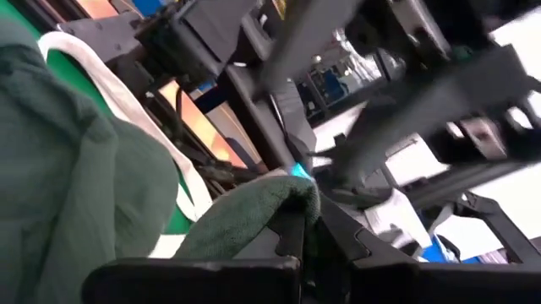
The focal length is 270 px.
The surface at (231, 36) lies at roughly 31.9 cm from the camera.
Measured from the camera, the surface at (42, 100) is 22.4 cm away.
From the lens, the surface at (364, 110) is about 11.9 cm away.
Checking the surface at (364, 42) against the surface at (286, 116), the farther from the camera turns out to be the surface at (286, 116).
Comparing the surface at (503, 76) with the surface at (123, 106), the nearer to the camera is the surface at (503, 76).
